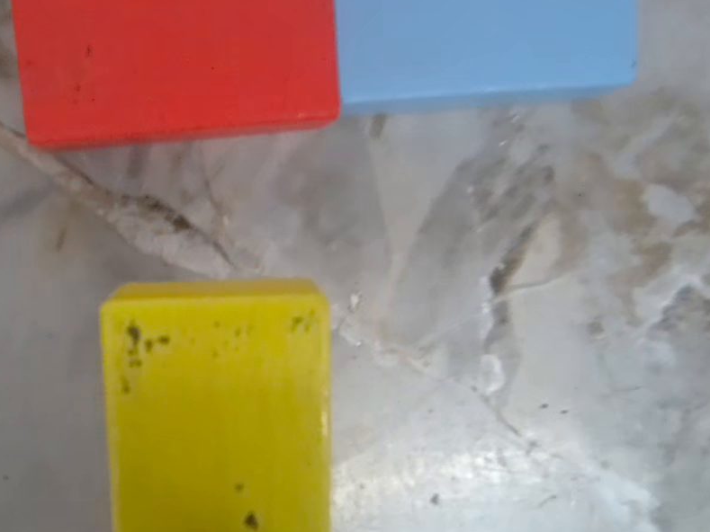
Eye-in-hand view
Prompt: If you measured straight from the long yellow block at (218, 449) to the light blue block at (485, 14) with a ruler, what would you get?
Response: The segment joining the long yellow block at (218, 449) and the light blue block at (485, 14) has a length of 9.1 centimeters.

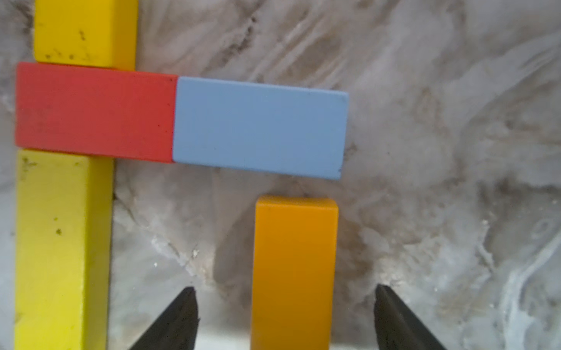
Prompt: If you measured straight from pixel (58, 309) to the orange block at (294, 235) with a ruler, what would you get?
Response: The segment joining pixel (58, 309) and the orange block at (294, 235) has a length of 9.5 centimeters.

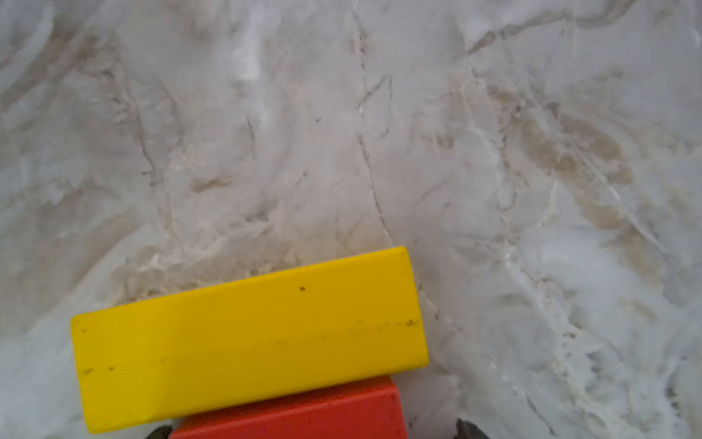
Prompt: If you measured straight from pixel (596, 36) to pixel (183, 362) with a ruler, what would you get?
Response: The segment joining pixel (596, 36) and pixel (183, 362) has a length of 15.0 centimeters.

